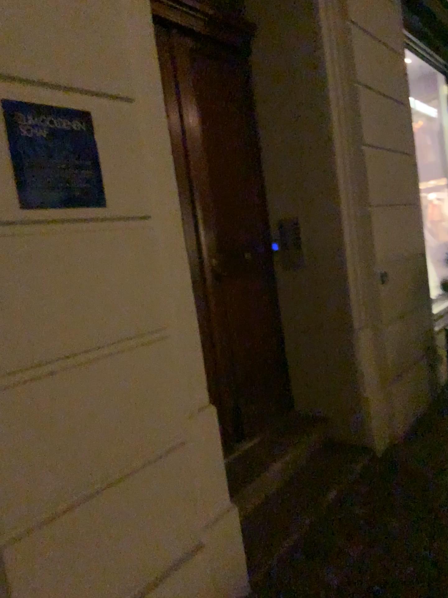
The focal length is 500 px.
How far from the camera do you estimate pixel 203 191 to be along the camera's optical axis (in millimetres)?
2873

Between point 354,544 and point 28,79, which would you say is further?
point 354,544

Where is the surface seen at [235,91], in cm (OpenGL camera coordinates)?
(8, 129, -322)

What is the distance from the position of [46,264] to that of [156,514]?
88cm

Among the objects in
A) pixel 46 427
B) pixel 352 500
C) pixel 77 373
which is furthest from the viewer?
pixel 352 500

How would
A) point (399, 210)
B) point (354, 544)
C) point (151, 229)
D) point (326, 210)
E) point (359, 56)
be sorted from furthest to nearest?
point (399, 210)
point (359, 56)
point (326, 210)
point (354, 544)
point (151, 229)

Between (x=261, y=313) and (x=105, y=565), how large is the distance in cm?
205

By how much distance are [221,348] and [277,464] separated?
2.35ft

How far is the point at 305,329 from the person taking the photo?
10.7ft

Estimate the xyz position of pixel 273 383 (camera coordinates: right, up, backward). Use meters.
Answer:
(0.33, -0.61, -3.34)

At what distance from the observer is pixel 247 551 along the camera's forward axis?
2141 mm

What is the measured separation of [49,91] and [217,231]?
1.66m

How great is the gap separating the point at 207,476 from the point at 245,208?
182cm

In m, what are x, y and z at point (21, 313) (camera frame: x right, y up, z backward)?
(-0.52, -0.05, -1.28)

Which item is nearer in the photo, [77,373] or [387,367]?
[77,373]

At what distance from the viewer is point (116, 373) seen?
152cm

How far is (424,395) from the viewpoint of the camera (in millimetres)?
3816

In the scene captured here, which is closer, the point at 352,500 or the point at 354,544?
the point at 354,544

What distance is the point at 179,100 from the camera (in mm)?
2748

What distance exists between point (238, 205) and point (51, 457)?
216 cm

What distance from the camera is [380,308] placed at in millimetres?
3350

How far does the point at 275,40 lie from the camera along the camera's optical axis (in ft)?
10.1

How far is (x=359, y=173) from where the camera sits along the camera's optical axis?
322 centimetres
